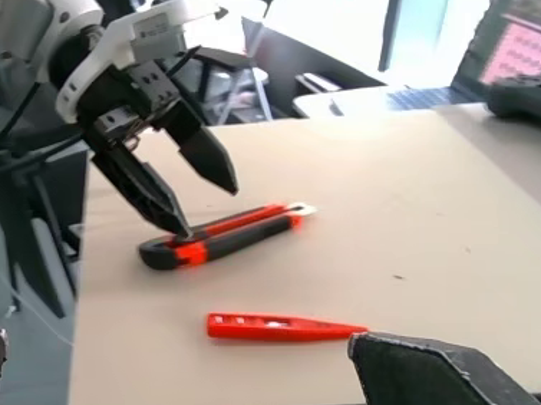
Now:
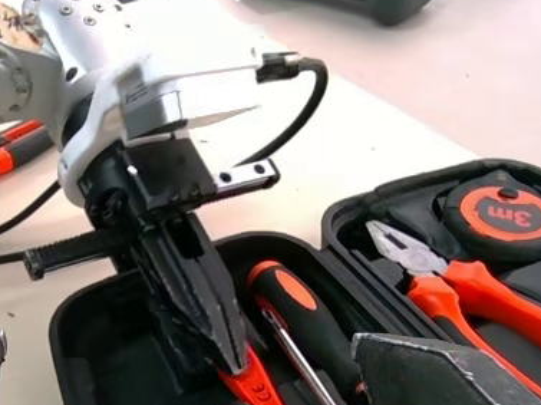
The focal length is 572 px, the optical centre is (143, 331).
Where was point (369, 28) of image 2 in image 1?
out of view
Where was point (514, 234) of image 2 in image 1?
out of view
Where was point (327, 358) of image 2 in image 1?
out of view
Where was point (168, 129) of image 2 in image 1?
moved
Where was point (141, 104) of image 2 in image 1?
moved
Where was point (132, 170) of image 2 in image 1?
moved
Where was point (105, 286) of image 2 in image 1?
out of view
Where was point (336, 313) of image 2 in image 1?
out of view
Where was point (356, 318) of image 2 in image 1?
out of view
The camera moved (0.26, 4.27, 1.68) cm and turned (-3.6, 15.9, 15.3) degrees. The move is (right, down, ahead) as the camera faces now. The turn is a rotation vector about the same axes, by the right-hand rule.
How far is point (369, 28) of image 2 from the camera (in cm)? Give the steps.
In image 1: out of view, so can't triangulate
Depth ≈ 55.3 cm
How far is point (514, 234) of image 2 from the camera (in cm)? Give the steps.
In image 1: out of view, so can't triangulate
Depth ≈ 27.6 cm
